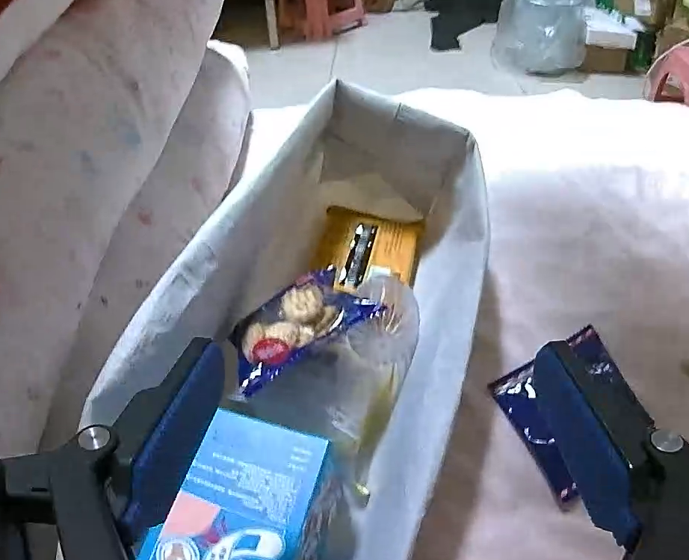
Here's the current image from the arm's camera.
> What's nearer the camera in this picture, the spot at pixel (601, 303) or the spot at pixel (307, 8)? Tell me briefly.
Going with the spot at pixel (601, 303).
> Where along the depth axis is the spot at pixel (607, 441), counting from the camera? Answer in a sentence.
Its depth is about 74 millimeters.
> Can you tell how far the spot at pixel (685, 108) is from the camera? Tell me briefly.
513 millimeters.
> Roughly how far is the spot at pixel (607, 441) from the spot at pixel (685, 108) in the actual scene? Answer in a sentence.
I get 688 millimeters.
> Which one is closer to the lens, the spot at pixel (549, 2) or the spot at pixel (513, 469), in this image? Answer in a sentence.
The spot at pixel (513, 469) is in front.
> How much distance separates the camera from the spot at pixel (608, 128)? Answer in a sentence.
That's 482 millimeters.
